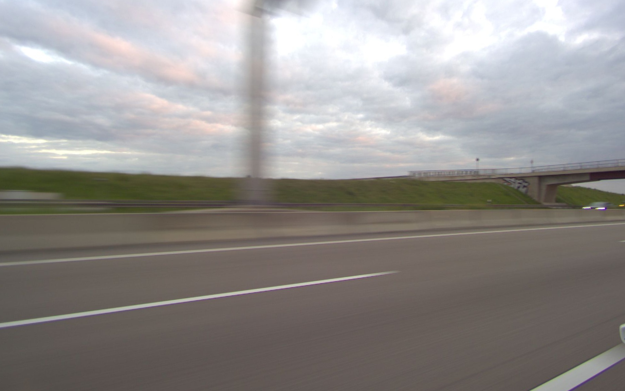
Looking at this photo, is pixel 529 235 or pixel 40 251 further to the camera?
pixel 529 235

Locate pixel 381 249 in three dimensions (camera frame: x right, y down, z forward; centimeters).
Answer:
(184, 139, 891)

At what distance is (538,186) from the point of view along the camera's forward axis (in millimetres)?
62544

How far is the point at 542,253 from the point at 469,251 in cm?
203

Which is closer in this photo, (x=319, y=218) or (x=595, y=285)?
(x=595, y=285)

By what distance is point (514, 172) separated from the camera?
65.2 metres

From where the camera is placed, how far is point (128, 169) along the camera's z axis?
31.8 m

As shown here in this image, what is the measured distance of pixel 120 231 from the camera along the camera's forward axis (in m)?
8.48

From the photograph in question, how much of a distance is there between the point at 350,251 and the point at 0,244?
787 centimetres

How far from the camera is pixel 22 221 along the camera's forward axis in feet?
24.8

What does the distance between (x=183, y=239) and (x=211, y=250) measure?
51.6 inches

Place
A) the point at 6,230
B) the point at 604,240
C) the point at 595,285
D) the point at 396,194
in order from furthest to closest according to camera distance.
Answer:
the point at 396,194 > the point at 604,240 > the point at 6,230 > the point at 595,285

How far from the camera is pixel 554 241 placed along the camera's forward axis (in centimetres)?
1148

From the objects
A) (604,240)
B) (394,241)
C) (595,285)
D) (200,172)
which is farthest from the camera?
(200,172)

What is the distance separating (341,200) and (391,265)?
31.9m

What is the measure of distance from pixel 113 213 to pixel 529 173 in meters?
71.9

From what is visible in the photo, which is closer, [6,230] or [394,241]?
[6,230]

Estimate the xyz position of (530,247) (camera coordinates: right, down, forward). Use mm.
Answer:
(6533, 1493, 9948)

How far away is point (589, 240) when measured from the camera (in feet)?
38.8

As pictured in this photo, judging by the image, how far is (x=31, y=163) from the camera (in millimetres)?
27661

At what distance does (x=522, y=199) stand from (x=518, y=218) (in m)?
49.4

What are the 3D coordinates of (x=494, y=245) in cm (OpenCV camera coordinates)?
(559, 147, 1021)

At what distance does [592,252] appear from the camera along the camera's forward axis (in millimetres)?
9306
